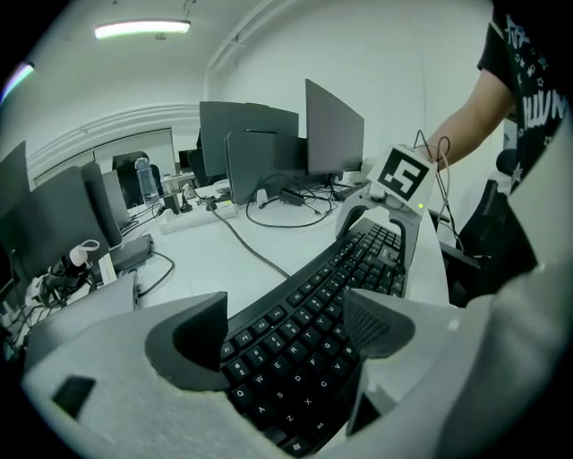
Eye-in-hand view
Guess how far the surface at (359, 287) is from the lens. I need it in mm. Answer in JSON.
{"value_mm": 160}
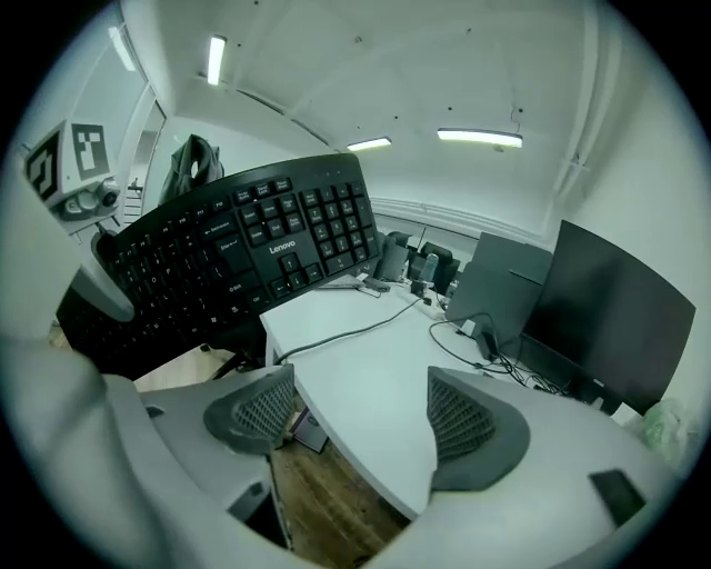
Guess how far the surface at (217, 199) is from the lens. I need it in mm. Answer in JSON.
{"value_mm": 119}
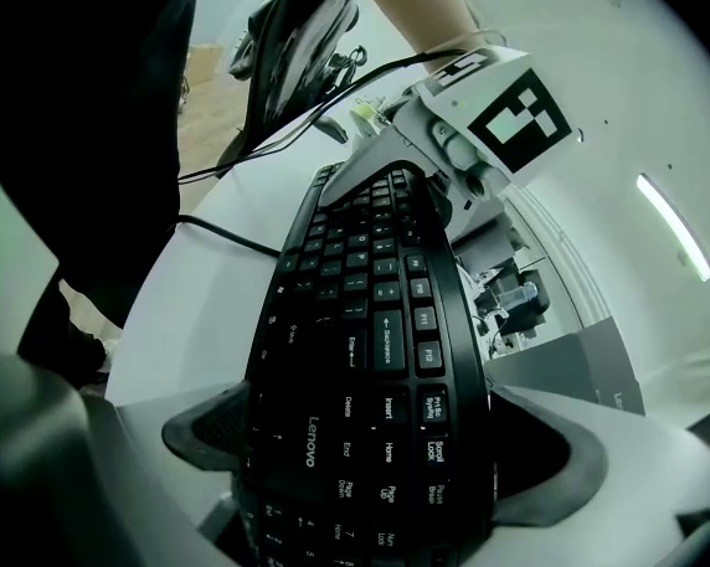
Guess how far the surface at (446, 427) is from the lens. I need it in mm. Answer in JSON.
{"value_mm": 71}
